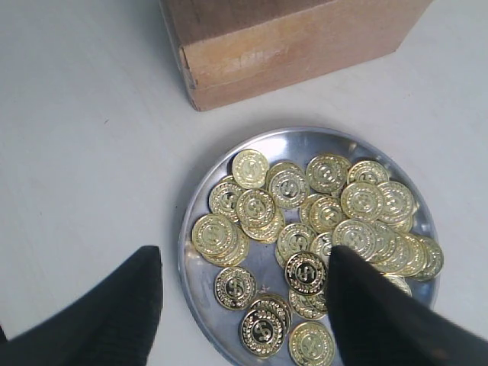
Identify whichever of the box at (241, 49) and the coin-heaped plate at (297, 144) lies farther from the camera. the coin-heaped plate
